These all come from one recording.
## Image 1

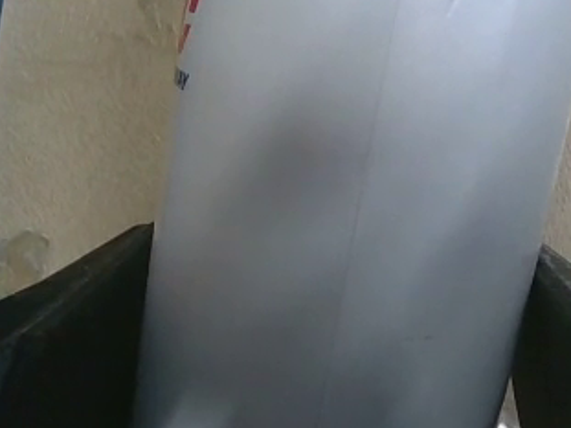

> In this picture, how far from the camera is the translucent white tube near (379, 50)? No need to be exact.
8 centimeters.
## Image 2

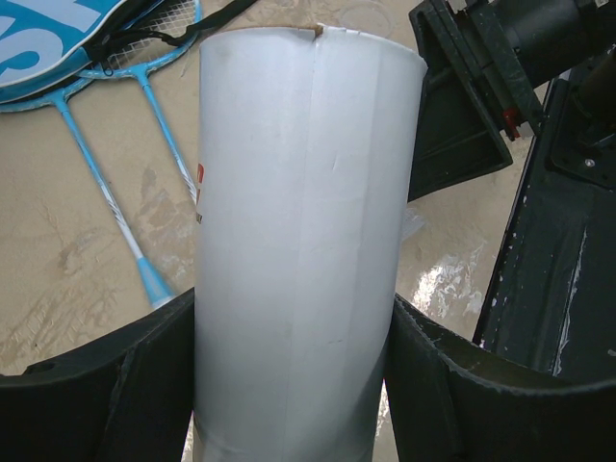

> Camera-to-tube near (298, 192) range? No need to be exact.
9 centimeters.
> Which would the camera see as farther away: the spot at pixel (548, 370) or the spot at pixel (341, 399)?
The spot at pixel (548, 370).
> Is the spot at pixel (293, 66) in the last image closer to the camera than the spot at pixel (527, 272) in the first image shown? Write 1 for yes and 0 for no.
1
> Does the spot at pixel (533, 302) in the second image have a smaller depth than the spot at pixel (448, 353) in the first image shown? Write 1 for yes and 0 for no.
0
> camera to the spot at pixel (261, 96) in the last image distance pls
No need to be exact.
8 centimeters.
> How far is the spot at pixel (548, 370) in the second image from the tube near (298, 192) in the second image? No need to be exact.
32 centimeters.
